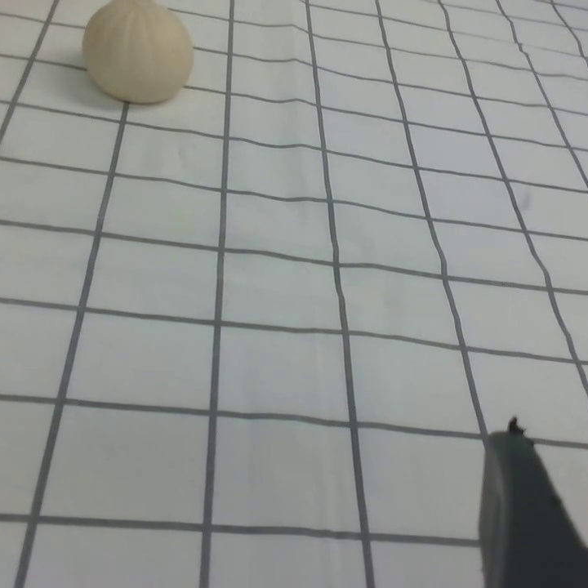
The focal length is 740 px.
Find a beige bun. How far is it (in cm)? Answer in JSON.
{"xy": [137, 51], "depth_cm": 33.7}
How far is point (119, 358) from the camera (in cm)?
25.3
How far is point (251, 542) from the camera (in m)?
0.217
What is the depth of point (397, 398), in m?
0.264
